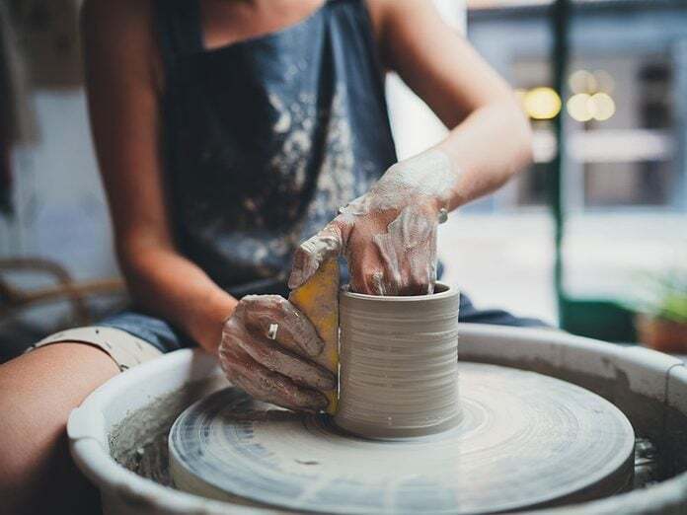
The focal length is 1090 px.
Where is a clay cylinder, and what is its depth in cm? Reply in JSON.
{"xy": [399, 364], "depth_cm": 79.2}
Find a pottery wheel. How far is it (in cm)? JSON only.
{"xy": [414, 474], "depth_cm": 74.4}
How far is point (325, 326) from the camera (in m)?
0.826
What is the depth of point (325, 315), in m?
0.824
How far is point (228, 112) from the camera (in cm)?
109.9
